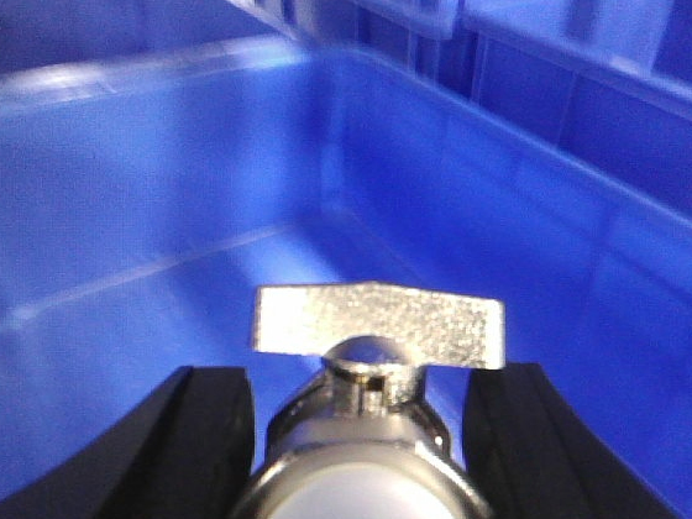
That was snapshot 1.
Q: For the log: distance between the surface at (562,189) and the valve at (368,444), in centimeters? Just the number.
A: 28.7
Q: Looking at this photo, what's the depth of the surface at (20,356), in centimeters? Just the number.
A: 41.2
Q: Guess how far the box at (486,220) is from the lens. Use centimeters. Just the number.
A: 39.9
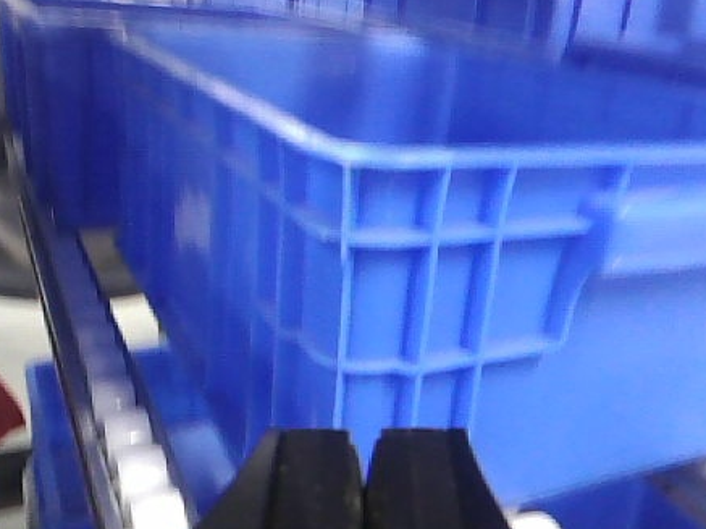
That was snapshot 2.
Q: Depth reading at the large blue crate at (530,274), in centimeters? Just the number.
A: 31.1
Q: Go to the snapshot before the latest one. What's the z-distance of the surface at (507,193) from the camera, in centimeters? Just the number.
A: 37.6
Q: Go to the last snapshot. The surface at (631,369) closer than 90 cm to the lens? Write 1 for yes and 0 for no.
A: 1
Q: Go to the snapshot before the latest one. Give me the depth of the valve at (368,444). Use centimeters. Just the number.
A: 8.6
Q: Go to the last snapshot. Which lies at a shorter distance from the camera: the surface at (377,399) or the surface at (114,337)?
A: surface at (377,399)
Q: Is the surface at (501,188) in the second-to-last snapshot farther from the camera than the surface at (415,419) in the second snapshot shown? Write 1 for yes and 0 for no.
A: 1
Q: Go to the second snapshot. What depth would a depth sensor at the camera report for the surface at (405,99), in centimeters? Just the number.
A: 71.1
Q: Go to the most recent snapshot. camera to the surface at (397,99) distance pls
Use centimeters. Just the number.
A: 70.7
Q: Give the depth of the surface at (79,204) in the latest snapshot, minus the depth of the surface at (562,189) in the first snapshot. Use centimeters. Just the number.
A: 28.1
